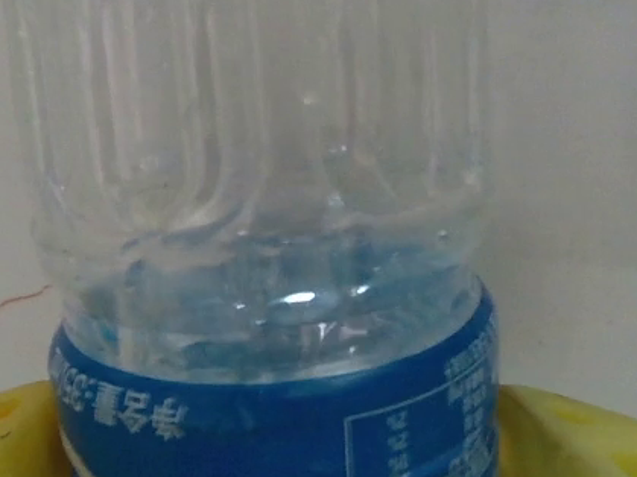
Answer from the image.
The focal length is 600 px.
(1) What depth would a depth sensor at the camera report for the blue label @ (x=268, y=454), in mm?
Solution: That's 68 mm.
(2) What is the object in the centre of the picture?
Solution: It is a clear plastic bottle with a blue label.
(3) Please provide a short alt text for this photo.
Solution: A close view of a transparent, blue-labelled plastic bottle between yellow gripper fingers against a pale background.
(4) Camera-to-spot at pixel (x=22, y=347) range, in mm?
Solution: 129 mm from the camera.
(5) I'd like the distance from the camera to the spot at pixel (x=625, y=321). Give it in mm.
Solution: The camera is 120 mm from the spot at pixel (x=625, y=321).
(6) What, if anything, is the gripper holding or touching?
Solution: A clear plastic bottle
